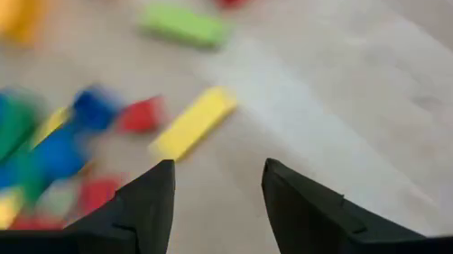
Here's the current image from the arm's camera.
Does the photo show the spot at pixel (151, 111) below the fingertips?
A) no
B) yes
A) no
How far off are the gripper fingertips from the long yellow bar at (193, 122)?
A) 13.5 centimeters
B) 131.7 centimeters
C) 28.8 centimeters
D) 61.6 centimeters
A) 13.5 centimeters
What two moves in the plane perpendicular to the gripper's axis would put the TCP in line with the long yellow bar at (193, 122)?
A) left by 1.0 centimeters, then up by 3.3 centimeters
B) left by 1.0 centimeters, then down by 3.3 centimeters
B) left by 1.0 centimeters, then down by 3.3 centimeters
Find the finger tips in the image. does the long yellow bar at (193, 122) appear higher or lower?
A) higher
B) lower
A) higher
